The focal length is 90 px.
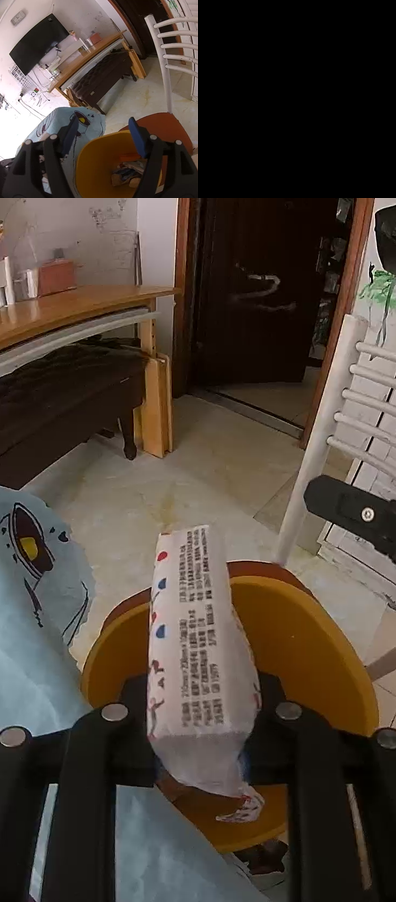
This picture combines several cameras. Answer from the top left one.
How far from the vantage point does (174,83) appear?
0.843 metres

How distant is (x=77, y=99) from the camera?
1085 millimetres

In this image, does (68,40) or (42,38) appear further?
(68,40)

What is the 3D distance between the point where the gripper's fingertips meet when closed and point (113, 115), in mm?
1045

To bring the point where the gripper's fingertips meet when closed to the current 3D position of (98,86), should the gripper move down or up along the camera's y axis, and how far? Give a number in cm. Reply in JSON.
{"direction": "up", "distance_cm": 17.0}

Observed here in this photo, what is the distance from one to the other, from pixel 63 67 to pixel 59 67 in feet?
0.224

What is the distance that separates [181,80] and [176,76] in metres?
0.103

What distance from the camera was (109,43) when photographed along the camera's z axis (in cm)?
92.0

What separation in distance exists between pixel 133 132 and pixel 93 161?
0.874 feet

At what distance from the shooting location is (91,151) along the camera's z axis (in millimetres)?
275

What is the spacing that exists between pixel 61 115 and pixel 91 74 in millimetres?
903

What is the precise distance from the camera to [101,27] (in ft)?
4.390

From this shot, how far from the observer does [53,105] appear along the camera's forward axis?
152.8 centimetres

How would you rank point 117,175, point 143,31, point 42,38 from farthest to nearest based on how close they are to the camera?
point 143,31, point 42,38, point 117,175

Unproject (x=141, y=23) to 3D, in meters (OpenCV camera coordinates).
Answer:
(0.723, -1.313, 1.103)

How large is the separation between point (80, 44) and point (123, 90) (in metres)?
1.002

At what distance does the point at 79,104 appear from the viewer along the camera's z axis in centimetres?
103.9

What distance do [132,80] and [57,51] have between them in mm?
1274

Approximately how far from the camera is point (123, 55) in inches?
41.27

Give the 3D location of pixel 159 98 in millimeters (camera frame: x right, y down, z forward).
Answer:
(665, 2, 883)

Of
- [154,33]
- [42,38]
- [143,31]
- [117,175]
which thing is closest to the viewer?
[154,33]

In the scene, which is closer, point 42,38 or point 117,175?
point 117,175

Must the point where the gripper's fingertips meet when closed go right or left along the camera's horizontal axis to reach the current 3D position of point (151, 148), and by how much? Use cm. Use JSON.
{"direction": "right", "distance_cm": 3.5}

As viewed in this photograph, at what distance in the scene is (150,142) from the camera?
0.067 m

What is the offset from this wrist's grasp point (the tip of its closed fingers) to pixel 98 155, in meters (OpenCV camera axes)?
(-0.012, 0.166, 0.161)

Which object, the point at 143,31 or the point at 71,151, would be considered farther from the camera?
the point at 143,31

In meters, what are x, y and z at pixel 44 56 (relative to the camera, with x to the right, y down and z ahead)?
(-0.873, -0.651, 1.193)
